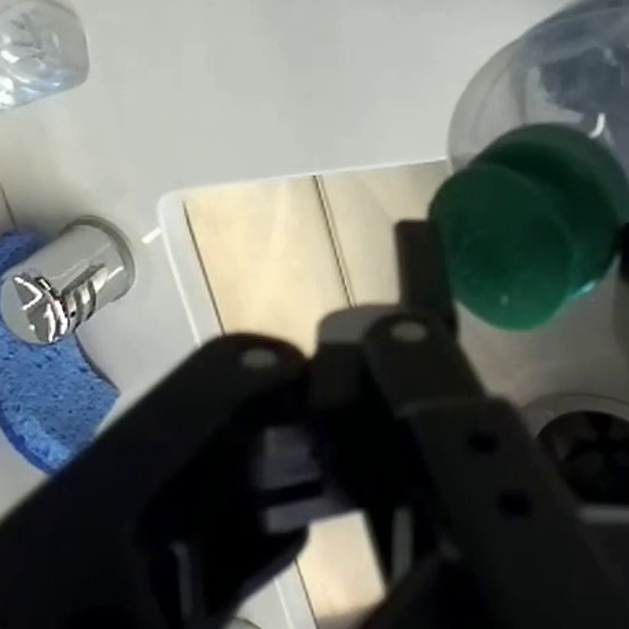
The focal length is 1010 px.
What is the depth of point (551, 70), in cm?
20.0
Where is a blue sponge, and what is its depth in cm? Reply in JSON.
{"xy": [47, 368], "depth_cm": 50.2}
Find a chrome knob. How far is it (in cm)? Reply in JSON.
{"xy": [67, 279], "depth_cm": 47.4}
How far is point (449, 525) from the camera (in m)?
0.086
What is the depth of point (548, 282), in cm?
15.9
